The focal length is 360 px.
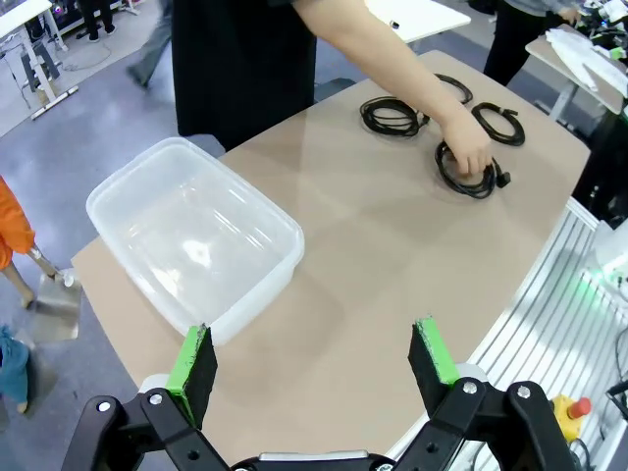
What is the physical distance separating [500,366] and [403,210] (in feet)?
1.237

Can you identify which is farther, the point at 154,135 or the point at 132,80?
the point at 132,80

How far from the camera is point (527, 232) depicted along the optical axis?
62.6 centimetres

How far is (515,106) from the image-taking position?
2.853 feet

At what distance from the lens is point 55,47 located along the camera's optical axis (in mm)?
3030

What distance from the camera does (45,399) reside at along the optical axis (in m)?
1.149

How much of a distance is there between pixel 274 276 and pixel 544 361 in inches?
24.14

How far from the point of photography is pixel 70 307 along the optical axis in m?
1.403

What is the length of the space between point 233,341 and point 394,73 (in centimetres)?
50.1

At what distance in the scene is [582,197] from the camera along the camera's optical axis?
5.629 ft

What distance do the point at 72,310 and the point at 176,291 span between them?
1295 millimetres

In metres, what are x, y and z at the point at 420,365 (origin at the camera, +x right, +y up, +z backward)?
(0.039, -0.046, -0.123)

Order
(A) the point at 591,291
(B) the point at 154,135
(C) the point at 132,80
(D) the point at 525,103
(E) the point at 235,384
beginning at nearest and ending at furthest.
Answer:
(E) the point at 235,384 → (A) the point at 591,291 → (D) the point at 525,103 → (B) the point at 154,135 → (C) the point at 132,80

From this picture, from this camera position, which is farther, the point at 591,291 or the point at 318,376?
the point at 591,291

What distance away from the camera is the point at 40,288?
1440 millimetres

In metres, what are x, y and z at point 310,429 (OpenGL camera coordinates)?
(-0.005, -0.253, -0.437)

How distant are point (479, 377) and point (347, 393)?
403 millimetres

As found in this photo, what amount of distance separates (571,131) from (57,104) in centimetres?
427.1

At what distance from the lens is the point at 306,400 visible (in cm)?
45.9

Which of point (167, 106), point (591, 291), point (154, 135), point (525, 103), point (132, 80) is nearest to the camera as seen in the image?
point (591, 291)

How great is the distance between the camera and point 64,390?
118.9cm

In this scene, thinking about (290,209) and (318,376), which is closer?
(318,376)

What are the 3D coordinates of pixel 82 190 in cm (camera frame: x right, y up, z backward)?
(-137.9, 30.5, -180.6)
